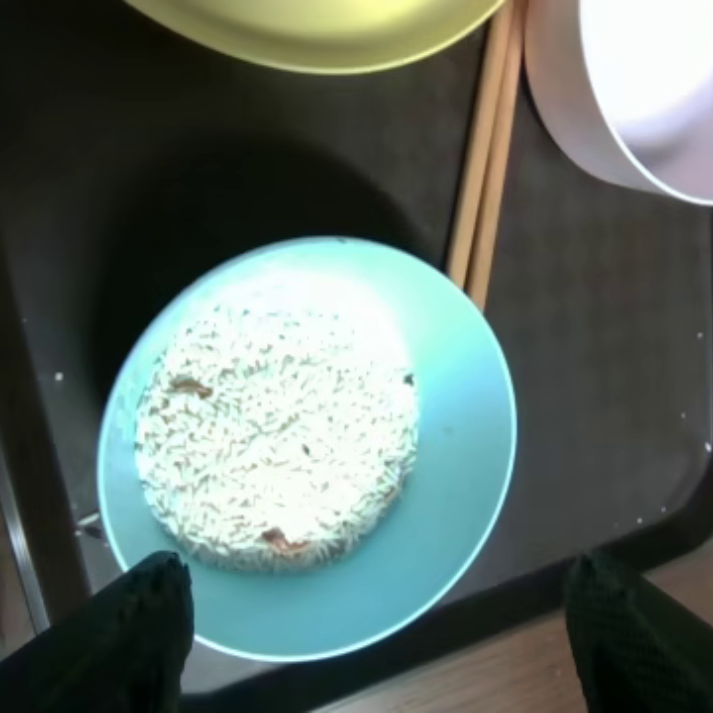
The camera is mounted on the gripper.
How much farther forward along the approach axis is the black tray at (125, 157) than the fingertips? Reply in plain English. The forward distance from the fingertips along the tool axis to the black tray at (125, 157) is 12.5 cm.
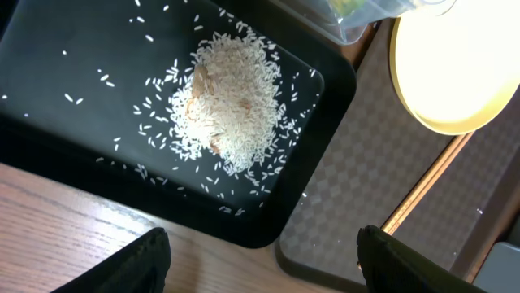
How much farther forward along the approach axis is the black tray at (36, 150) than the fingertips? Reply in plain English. The forward distance from the fingertips along the tool axis to the black tray is 11.3 cm.
